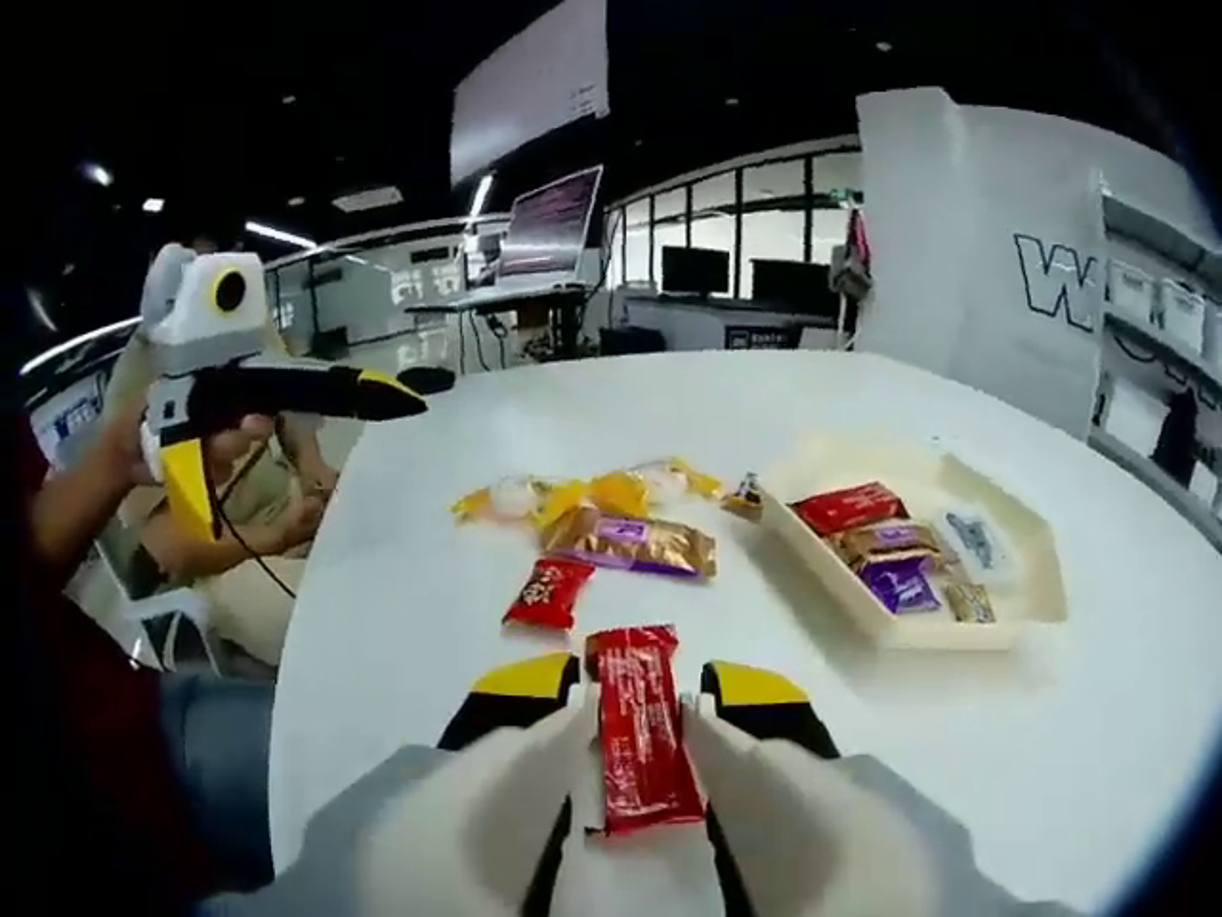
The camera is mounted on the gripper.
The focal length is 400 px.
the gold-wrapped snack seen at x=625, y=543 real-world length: 9.0 centimeters.
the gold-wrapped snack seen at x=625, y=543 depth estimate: 20.1 centimeters.
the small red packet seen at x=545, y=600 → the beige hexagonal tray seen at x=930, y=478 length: 30.0 centimeters.
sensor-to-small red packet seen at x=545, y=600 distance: 16.5 centimeters.
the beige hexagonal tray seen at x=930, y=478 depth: 26.3 centimeters.
